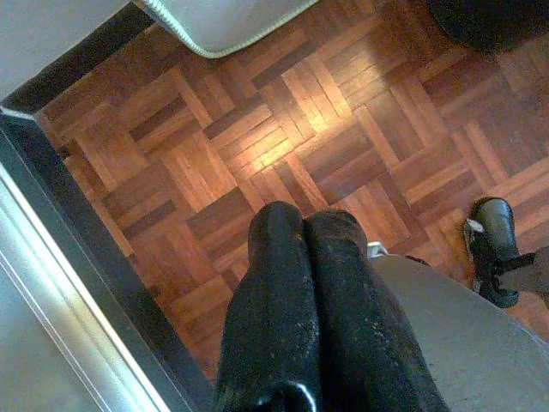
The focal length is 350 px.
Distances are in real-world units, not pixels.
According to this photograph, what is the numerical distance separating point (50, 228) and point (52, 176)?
10.7 cm

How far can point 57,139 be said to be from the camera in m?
0.692

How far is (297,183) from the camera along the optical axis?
65.7cm

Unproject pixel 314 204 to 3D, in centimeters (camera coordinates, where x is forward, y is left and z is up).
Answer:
(65.6, -7.1, 0.1)

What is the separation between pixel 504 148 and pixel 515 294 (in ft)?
0.844

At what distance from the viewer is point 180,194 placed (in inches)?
26.85

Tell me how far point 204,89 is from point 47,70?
272 millimetres

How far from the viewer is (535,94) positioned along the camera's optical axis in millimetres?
606

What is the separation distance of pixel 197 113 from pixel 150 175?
0.498 feet

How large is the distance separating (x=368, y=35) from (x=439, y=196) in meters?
0.315

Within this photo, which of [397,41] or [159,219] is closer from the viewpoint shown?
[397,41]

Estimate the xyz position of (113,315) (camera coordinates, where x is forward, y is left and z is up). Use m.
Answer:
(0.608, 0.282, -0.192)

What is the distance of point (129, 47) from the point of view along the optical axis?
65.6 centimetres

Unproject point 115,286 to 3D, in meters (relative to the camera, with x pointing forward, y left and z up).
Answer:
(0.626, 0.288, -0.145)

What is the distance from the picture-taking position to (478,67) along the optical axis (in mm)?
608

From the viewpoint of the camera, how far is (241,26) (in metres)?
0.548

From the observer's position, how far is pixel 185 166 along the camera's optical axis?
67.5 cm

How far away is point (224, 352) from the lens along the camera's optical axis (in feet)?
0.198

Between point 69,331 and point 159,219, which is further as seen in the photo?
point 159,219

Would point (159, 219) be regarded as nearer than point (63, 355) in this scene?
No

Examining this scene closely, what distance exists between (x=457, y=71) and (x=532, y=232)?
318mm
